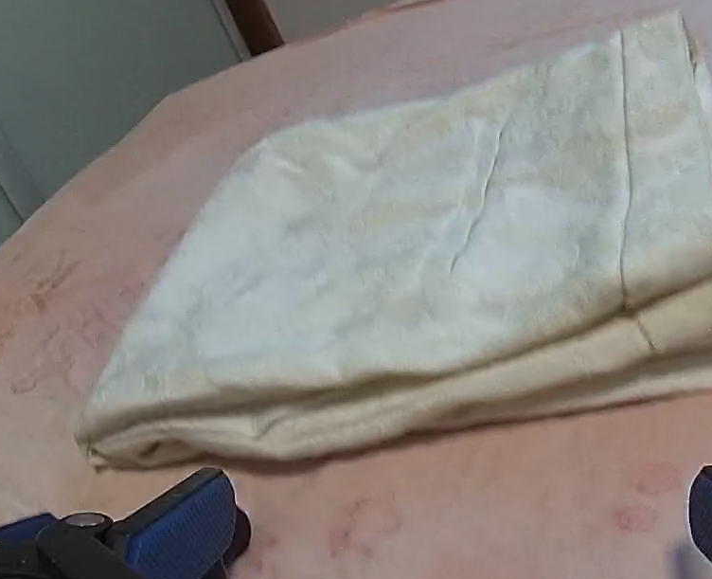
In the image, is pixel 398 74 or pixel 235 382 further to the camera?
pixel 398 74

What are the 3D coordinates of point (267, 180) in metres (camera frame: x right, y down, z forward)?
(-0.050, -0.060, 0.393)

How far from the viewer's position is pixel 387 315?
247 millimetres

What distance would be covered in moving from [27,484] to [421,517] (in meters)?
0.227

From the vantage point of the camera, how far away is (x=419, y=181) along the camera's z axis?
0.332 m

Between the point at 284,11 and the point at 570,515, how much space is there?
177.8 centimetres

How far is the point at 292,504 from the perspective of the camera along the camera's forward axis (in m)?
0.233

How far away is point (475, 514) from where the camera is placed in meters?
0.196

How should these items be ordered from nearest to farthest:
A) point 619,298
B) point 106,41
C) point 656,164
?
point 619,298
point 656,164
point 106,41

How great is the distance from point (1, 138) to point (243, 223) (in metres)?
0.934

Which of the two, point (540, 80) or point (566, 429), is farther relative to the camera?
point (540, 80)

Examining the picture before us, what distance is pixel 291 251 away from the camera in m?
0.334

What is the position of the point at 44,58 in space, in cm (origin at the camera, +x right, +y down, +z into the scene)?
(-60.1, -43.0, 120.3)

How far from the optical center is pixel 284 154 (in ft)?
1.324

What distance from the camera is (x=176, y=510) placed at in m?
0.114

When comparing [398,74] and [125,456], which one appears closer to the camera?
[125,456]

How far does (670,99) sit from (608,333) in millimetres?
116

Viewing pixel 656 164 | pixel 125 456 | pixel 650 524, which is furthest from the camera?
pixel 125 456

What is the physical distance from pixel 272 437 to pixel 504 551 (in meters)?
0.095

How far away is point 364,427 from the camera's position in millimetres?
231

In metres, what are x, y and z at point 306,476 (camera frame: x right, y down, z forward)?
(-0.018, 0.064, 0.242)

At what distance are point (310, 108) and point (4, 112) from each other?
787 mm

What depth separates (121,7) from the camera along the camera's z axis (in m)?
1.403
